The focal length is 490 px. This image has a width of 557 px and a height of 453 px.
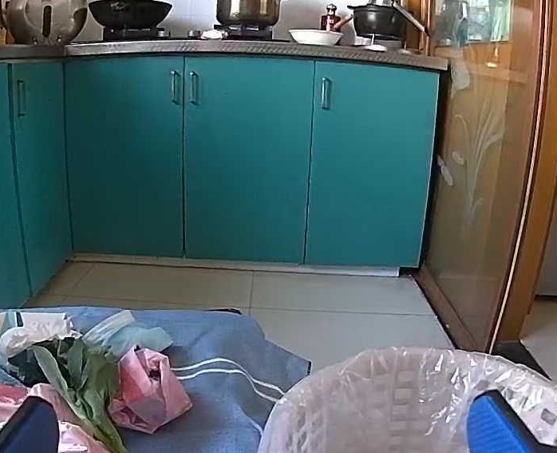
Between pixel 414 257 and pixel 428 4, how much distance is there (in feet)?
3.286

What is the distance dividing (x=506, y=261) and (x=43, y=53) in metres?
1.435

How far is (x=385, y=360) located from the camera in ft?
1.351

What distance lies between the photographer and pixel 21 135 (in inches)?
49.71

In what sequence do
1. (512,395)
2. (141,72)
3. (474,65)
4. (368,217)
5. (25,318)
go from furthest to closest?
(368,217), (141,72), (474,65), (25,318), (512,395)

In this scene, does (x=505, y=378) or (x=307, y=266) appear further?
(x=307, y=266)

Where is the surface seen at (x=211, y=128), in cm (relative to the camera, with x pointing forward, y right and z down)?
(159.9, -21.9, -32.7)

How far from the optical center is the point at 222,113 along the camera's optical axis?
1.584 meters

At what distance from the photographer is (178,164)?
5.361 ft

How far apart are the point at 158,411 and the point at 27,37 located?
171.0 cm

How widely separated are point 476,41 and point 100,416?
4.692 feet

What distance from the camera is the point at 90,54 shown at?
1.501m

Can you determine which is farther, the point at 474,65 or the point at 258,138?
the point at 258,138

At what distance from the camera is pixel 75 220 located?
1.681m

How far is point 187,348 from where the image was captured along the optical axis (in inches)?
18.90

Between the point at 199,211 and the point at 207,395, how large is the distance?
1306 millimetres

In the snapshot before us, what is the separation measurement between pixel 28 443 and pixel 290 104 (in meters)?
1.560

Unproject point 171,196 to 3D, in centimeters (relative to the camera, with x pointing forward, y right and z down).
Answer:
(166.9, -36.9, -10.4)

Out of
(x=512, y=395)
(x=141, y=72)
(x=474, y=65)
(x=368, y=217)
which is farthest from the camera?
(x=368, y=217)

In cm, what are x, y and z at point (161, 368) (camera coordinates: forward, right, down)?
(36.8, -9.2, 11.1)

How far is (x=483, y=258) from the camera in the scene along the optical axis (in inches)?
49.06

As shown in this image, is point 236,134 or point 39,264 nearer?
point 39,264

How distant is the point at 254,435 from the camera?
36.6 cm
